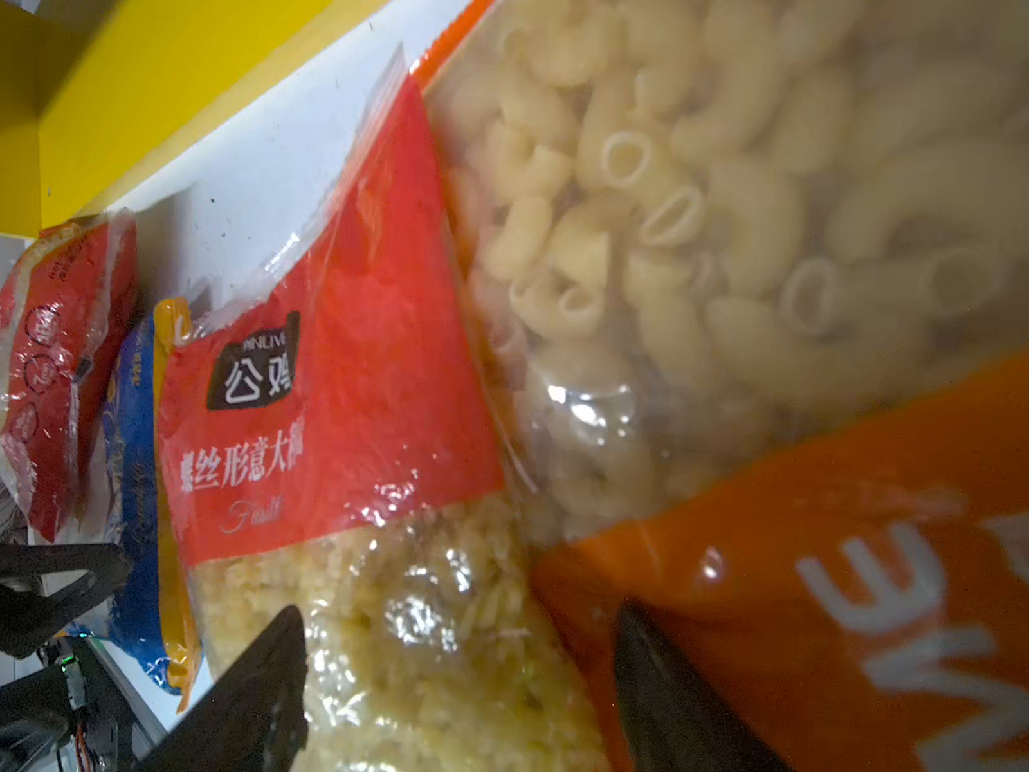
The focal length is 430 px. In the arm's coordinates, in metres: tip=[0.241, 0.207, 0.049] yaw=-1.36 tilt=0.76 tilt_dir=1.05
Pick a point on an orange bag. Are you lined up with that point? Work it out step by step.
Orange bag: at (860, 585)
Where the gripper would land if lowered vertically: (463, 628)
Gap right in the image: about 0.065 m
Gap up in the image: about 0.023 m
Image right, in the arm's axes = (cos(yaw), sin(yaw)) = (cos(-1.36), sin(-1.36)) = (0.209, -0.978)
Image up, in the arm's axes = (-sin(yaw), cos(yaw)) = (0.978, 0.209)
Move = gap right * image right + gap up * image up = 0.065 * (0.209, -0.978) + 0.023 * (0.978, 0.209) = (0.036, -0.059) m
Target = tip + move = (0.241, 0.207) + (0.036, -0.059) = (0.277, 0.148) m
Distance to move = sqrt(0.036^2 + (-0.059)^2) = 0.069 m
Lined up (within 0.02 m)? 0.069 >= 0.02, so no
